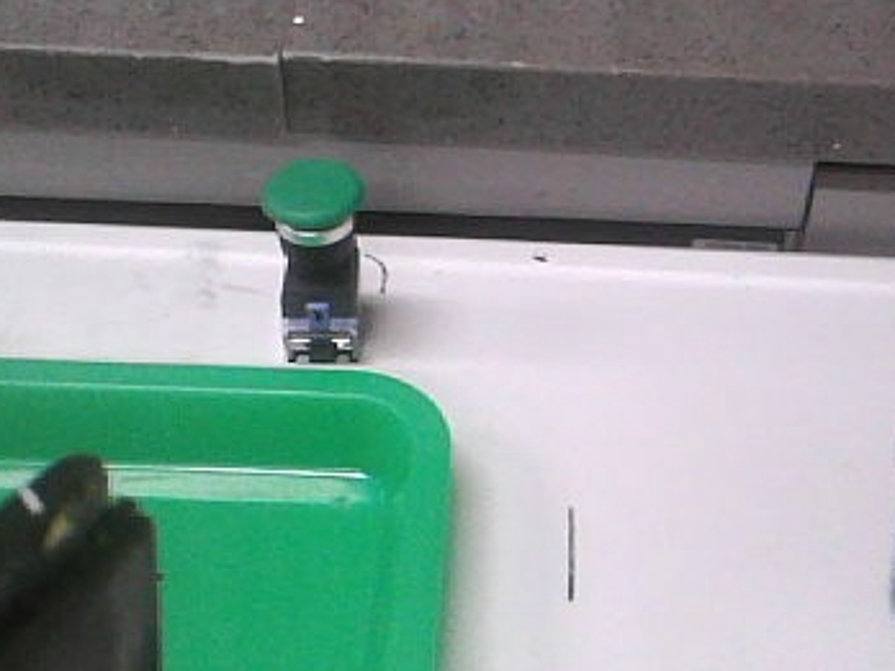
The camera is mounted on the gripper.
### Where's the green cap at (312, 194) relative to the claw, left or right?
Left.

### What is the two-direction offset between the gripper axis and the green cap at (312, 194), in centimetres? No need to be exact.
7 centimetres to the left / 10 centimetres down.

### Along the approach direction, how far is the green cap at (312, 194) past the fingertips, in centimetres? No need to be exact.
35 centimetres.

